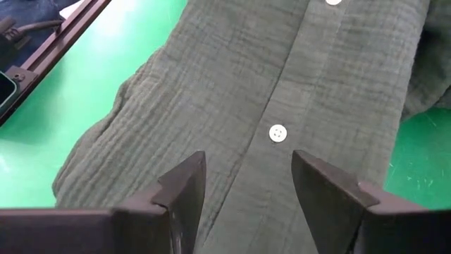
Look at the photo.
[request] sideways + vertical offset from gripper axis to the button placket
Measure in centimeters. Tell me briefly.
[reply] Slide 2.2 cm to the right and 0.3 cm up.
